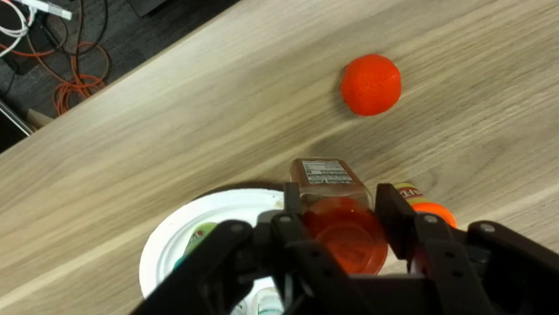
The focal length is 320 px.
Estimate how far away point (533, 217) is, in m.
0.320
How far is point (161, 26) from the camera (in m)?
1.244
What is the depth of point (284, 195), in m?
0.148
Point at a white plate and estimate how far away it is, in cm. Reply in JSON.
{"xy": [236, 204], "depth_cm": 28.7}
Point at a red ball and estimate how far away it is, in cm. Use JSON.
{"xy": [371, 81], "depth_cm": 22.8}
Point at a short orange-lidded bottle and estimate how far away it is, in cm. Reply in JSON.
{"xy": [340, 221], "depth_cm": 14.7}
